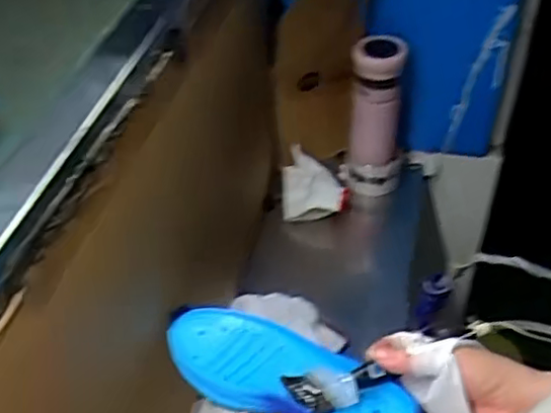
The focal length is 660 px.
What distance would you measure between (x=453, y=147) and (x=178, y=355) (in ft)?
2.25

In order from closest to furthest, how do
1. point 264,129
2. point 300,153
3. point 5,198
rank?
1. point 5,198
2. point 264,129
3. point 300,153

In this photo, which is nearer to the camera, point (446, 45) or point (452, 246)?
point (446, 45)

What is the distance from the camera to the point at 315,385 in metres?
0.52

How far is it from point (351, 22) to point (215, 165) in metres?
0.28

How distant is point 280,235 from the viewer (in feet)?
3.31

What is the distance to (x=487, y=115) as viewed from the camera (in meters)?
1.06

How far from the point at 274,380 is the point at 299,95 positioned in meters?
0.56

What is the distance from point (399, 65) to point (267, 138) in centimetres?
22.1

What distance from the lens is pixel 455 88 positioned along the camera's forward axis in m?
1.04

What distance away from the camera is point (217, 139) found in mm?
892

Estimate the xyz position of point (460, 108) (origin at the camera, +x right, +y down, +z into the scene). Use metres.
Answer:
(0.287, -0.152, 1.050)

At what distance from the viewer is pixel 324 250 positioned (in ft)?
3.41

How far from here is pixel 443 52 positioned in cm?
105.2

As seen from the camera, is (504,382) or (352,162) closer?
(504,382)

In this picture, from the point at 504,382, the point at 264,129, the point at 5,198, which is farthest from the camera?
the point at 264,129

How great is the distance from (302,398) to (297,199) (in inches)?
20.20

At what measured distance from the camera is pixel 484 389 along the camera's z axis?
0.47m

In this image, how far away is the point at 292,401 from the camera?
0.51 meters

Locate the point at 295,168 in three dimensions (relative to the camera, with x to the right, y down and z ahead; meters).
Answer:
(0.031, -0.061, 1.067)

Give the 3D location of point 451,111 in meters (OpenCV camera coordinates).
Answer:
(0.274, -0.148, 1.054)

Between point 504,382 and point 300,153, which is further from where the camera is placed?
point 300,153

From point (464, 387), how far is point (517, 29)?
64.7 centimetres
